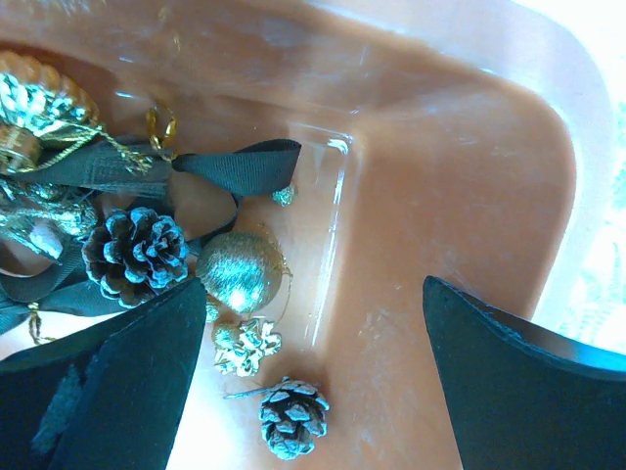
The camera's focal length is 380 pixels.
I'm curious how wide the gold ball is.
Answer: roughly 3.9cm
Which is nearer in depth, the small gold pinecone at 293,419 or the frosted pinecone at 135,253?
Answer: the frosted pinecone
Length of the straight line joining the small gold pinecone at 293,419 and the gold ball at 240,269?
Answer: roughly 9.2cm
